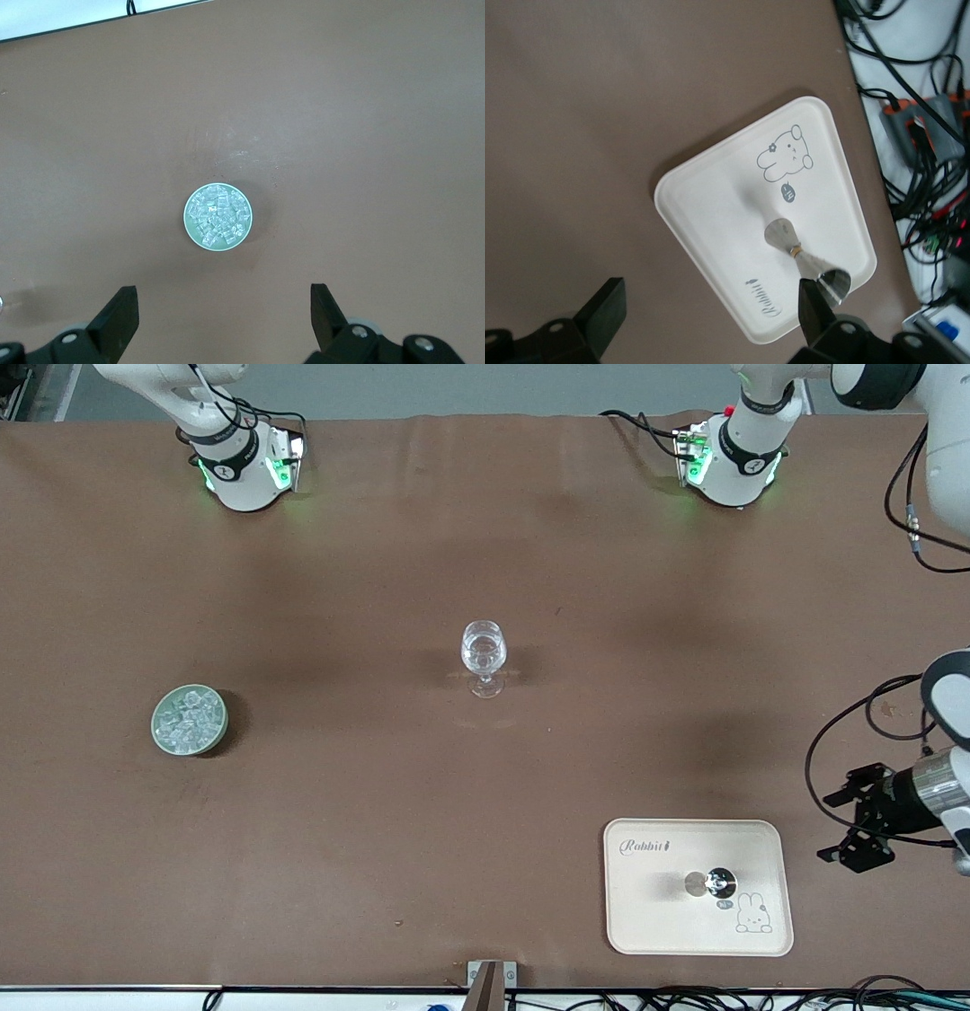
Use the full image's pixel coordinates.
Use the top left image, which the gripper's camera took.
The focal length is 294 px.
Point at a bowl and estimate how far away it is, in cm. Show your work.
Position in the image: (188, 226)
Edges: (183, 217), (252, 217)
Apparent size = 252 - 183 = 69 px
Actual size ~ 13.5 cm
Distance = focal length * actual size / apparent size = 294 * 13.5 / 69 = 57.5 cm
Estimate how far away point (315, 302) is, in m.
0.143
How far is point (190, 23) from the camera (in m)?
0.607
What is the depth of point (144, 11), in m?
0.606
